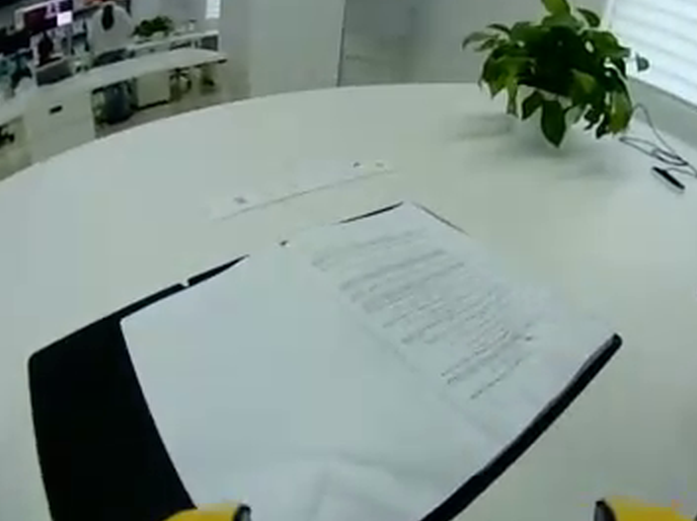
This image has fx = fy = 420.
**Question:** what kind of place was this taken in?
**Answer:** an office

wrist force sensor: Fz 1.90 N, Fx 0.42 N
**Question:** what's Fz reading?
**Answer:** 1.90 N

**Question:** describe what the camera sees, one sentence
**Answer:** An open black folder with papers, one of them printed with text, lies on a white table with a leafy plant near a window and a work area in the background.

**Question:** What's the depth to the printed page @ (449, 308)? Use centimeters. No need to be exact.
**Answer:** 36 cm

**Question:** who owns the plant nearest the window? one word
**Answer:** Unknown

